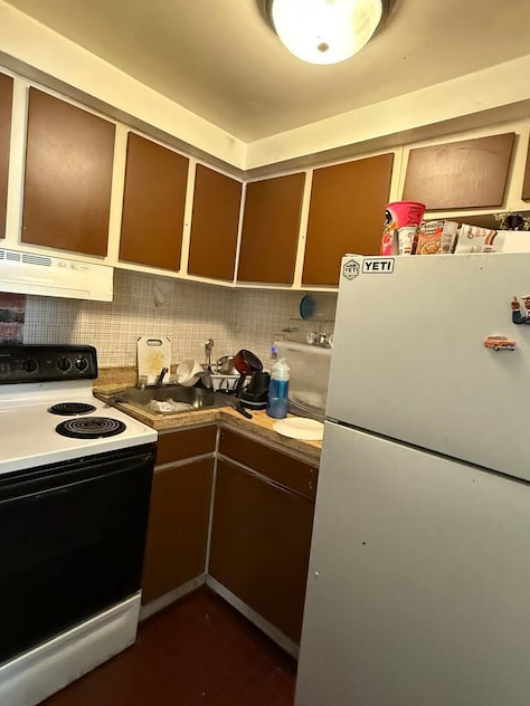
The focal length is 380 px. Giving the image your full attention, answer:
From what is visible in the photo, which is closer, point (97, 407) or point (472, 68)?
point (472, 68)

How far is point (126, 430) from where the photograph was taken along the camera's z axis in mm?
1387

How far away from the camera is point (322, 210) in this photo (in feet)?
5.55

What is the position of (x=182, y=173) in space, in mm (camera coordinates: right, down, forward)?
(-390, -852, 1734)

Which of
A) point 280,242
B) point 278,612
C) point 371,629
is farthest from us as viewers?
point 280,242

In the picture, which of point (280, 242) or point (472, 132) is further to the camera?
point (280, 242)

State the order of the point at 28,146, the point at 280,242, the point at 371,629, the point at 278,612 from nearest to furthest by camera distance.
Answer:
the point at 371,629
the point at 28,146
the point at 278,612
the point at 280,242

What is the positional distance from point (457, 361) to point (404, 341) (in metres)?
0.14

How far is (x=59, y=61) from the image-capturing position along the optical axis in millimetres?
1258

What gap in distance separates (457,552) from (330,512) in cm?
36

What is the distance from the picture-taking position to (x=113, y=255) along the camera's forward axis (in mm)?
1560

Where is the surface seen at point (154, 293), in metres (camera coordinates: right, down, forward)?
(-0.61, -0.34, 2.05)

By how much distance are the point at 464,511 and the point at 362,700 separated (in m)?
0.67

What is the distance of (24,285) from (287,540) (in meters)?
1.35

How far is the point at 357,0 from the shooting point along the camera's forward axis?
3.08 ft

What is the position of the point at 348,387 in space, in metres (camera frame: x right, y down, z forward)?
(0.24, 0.10, 1.11)

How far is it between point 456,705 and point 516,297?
94cm

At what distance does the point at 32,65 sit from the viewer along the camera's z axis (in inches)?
47.1

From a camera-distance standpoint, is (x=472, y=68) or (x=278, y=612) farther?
(x=278, y=612)

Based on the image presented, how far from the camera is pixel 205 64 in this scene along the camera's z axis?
135 cm

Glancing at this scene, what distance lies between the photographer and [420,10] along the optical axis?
1.03 meters

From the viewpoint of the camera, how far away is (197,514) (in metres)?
1.73

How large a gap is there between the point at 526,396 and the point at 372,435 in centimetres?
39
